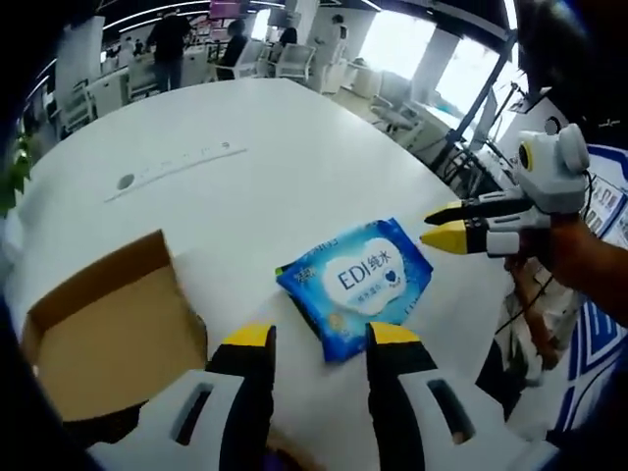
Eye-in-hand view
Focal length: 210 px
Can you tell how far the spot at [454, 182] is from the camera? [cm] 182.9 centimetres
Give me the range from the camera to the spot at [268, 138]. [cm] 39.8 centimetres
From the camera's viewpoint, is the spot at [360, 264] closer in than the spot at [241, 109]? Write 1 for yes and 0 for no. 1
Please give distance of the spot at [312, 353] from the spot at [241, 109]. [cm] 58.4 centimetres
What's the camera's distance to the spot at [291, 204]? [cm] 30.1 centimetres
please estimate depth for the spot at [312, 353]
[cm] 18.7 centimetres
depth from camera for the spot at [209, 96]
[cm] 50.0 centimetres
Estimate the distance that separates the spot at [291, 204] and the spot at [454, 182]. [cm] 216.9 centimetres
